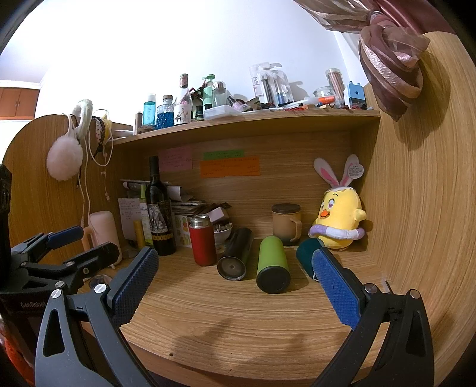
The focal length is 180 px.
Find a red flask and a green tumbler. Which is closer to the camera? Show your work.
Red flask: pixel (200, 227), depth ≈ 43.4 cm
Green tumbler: pixel (273, 277), depth ≈ 31.5 cm
Depths: 31.5 < 43.4
Closer: green tumbler
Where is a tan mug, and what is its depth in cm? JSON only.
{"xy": [286, 214], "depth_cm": 51.0}
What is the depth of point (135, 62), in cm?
64.4
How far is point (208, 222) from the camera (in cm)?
44.9
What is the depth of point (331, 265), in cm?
8.5
